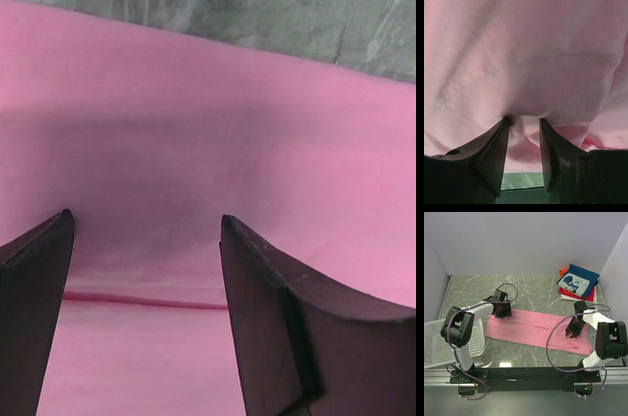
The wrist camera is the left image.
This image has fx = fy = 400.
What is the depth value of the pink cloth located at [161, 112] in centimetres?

14.3 centimeters

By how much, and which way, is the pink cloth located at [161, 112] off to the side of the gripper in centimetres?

0.6 centimeters right

